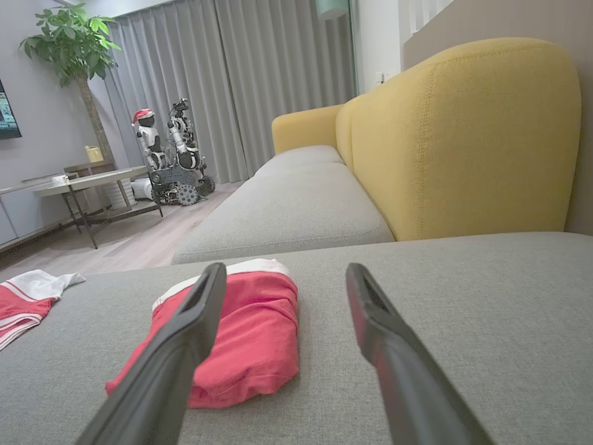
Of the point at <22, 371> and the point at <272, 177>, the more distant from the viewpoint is the point at <272, 177>.
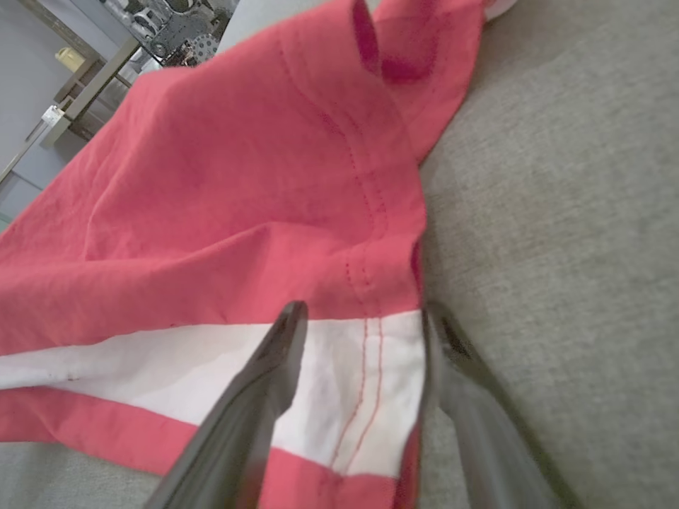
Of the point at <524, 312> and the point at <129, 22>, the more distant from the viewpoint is the point at <129, 22>.
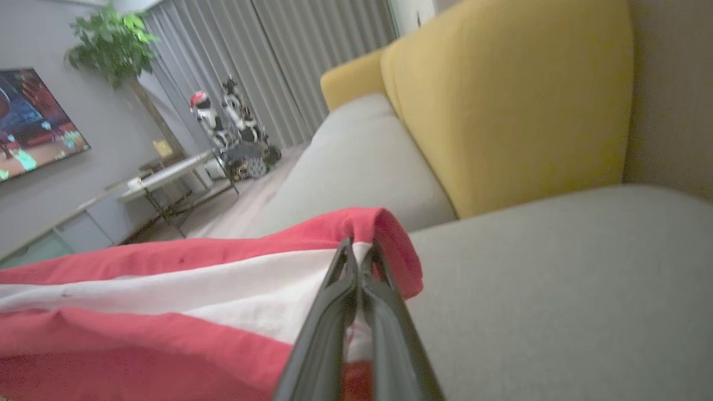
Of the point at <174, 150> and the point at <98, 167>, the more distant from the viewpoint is the point at <174, 150>.
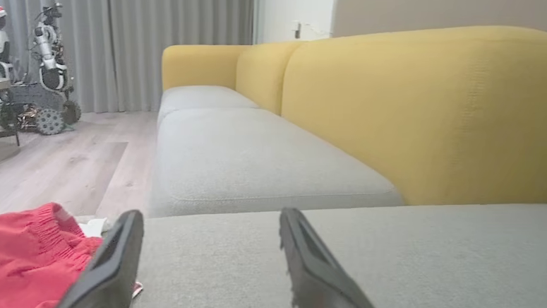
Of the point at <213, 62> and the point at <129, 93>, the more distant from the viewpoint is the point at <129, 93>.
